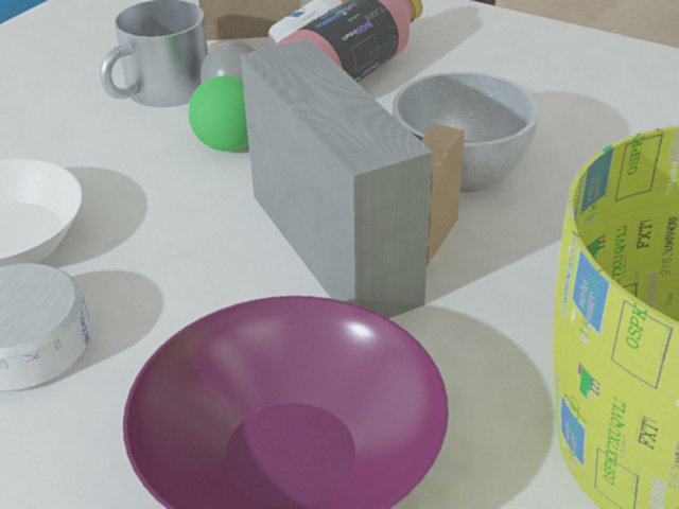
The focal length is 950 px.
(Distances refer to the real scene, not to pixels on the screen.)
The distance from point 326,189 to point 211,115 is 19.0 cm.
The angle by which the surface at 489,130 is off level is 58 degrees.
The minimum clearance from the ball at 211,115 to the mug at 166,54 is 5.1 cm.
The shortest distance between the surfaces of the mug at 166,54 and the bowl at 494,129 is 19.3 cm.
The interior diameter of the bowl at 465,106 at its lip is 10.0 cm.
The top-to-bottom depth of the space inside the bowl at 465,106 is 5.0 cm.
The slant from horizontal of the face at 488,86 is 86 degrees.
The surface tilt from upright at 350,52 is 27 degrees.
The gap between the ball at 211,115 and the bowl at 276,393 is 21.2 cm.
